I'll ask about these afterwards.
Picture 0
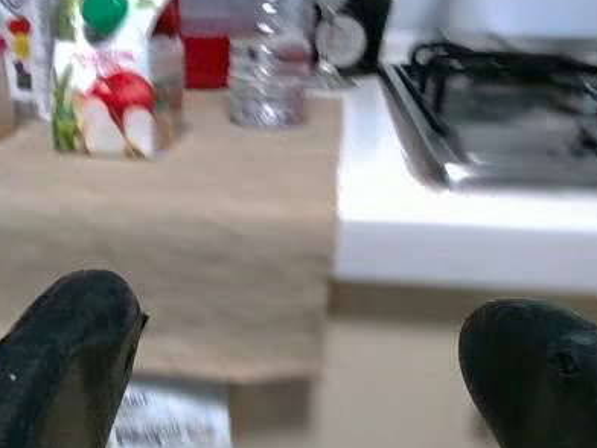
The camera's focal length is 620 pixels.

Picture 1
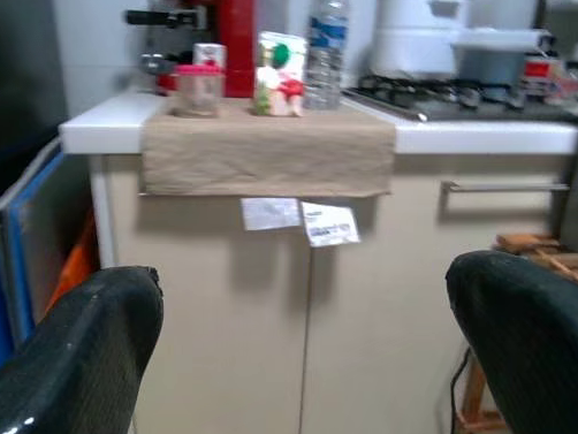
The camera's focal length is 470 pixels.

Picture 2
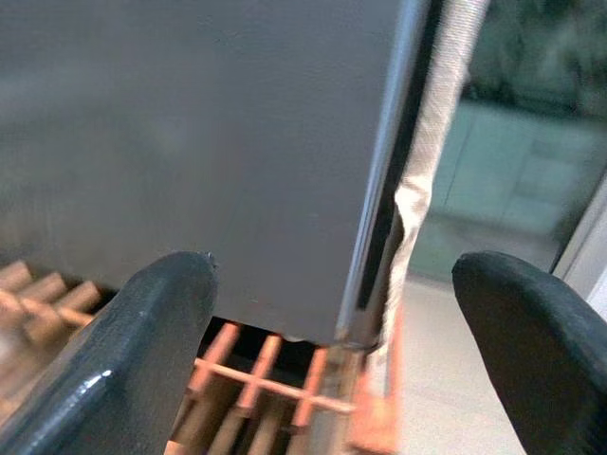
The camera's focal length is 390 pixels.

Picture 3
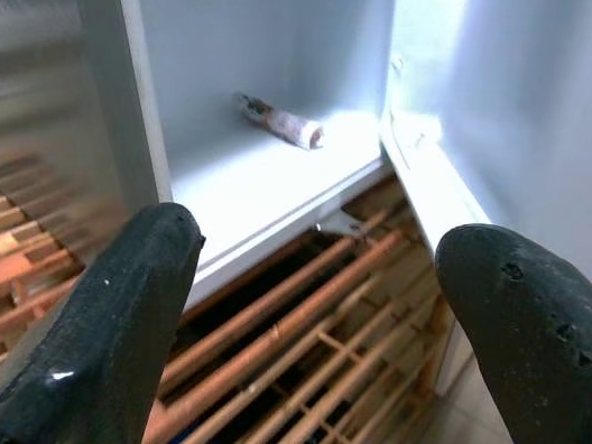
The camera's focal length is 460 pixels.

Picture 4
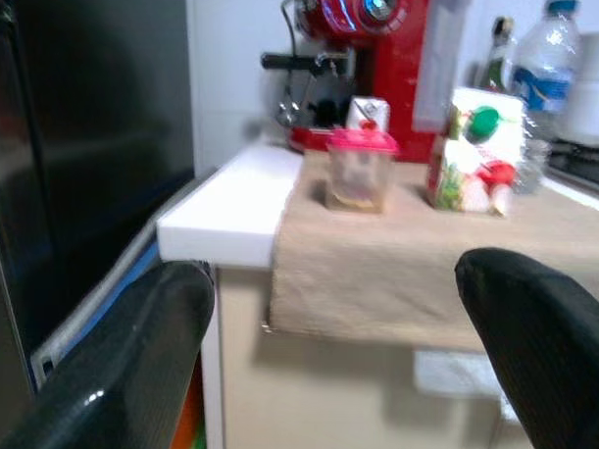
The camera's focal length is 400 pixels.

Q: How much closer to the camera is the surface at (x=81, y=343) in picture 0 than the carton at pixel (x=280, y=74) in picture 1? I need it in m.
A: 0.568 m
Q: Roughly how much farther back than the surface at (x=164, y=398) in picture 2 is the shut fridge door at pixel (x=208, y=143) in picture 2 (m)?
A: 0.215 m
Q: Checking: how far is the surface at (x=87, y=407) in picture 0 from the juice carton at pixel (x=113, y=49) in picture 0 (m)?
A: 0.314 m
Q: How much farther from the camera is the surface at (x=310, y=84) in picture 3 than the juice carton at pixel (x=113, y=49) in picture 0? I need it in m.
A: 0.237 m
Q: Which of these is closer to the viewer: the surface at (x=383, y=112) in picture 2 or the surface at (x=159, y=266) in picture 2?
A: The surface at (x=159, y=266) in picture 2
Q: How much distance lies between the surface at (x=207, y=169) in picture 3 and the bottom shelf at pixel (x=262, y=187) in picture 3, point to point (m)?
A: 0.073 m
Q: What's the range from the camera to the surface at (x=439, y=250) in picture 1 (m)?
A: 0.701 m
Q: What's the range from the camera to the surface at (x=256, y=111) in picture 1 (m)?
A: 0.653 m
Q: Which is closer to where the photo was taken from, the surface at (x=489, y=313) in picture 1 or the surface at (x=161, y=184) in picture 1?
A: The surface at (x=489, y=313) in picture 1
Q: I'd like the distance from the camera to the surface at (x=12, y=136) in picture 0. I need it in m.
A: 0.403 m
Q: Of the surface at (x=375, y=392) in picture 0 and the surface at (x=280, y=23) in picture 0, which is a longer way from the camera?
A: The surface at (x=280, y=23) in picture 0
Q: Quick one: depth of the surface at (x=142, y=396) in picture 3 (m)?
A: 0.074 m
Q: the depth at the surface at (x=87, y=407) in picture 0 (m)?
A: 0.074 m
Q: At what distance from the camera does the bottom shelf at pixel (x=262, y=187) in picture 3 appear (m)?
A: 0.429 m
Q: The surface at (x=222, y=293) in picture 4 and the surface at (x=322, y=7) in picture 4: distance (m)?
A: 0.424 m
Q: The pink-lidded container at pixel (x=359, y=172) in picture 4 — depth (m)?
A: 0.348 m
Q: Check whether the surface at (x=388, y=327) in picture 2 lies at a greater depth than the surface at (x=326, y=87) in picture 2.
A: Yes
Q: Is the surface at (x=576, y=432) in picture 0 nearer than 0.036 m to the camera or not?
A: No
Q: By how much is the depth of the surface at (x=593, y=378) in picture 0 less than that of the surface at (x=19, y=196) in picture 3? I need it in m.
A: 0.342 m
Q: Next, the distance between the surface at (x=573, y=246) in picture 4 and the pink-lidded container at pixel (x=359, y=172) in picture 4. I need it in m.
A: 0.182 m
